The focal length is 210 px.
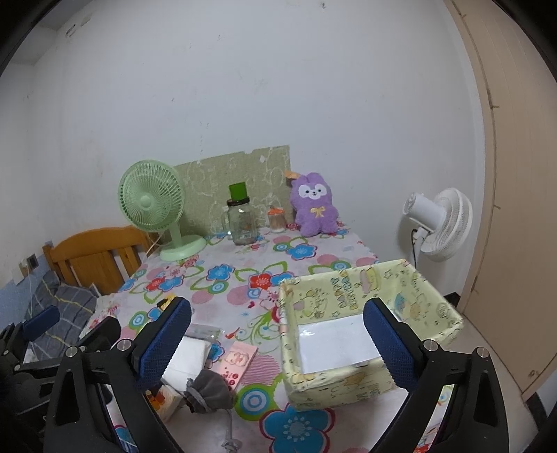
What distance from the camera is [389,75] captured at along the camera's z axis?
569mm

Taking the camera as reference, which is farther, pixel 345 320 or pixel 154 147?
pixel 154 147

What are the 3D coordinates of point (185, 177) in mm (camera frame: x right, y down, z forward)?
(-329, -220, 706)

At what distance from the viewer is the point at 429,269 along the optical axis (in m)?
0.92

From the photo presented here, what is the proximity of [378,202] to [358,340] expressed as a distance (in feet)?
2.11

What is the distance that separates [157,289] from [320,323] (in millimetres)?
410

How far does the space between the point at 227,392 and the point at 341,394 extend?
5.09 inches

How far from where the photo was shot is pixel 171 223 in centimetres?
57.0

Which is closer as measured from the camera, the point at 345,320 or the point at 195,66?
the point at 345,320

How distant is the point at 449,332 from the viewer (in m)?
0.15

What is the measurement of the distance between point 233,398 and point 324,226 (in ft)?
1.73

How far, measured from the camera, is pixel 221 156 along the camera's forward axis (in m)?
0.69

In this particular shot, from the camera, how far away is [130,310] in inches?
15.58

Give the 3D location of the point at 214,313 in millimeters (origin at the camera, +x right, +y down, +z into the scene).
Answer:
(-120, 142, 381)

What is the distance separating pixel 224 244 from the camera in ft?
2.27

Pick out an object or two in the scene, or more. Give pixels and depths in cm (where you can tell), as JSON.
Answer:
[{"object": "pink pack", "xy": [240, 361], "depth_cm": 26.4}, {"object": "yellow printed open box", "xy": [366, 335]}, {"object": "white fan", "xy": [439, 223], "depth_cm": 60.0}, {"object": "white folded cloth", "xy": [186, 359], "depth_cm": 24.4}, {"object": "grey drawstring pouch", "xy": [211, 387], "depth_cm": 20.0}]

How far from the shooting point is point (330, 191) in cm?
68.3

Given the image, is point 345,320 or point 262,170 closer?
point 345,320
